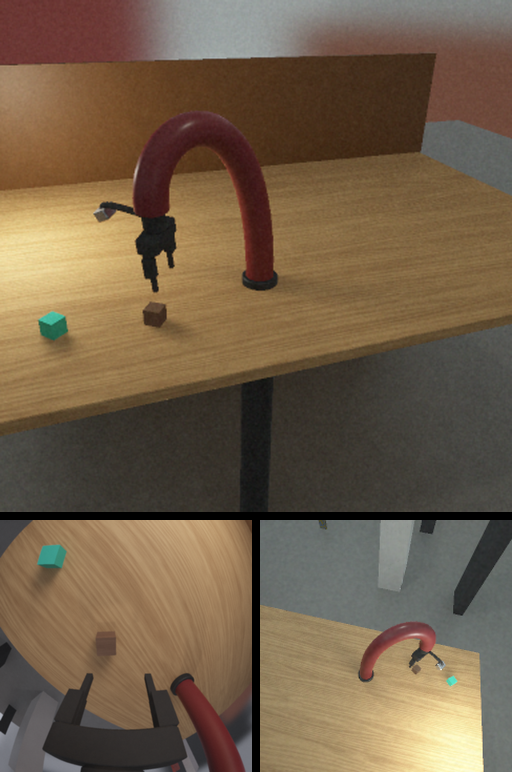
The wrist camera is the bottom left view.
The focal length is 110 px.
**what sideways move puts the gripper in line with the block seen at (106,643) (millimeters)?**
left: 25 mm

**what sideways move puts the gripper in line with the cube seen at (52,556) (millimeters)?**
left: 116 mm

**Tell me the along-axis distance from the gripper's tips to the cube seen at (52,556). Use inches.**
approximately 1.7 in

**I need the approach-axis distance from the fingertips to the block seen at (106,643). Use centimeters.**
approximately 6.0 cm

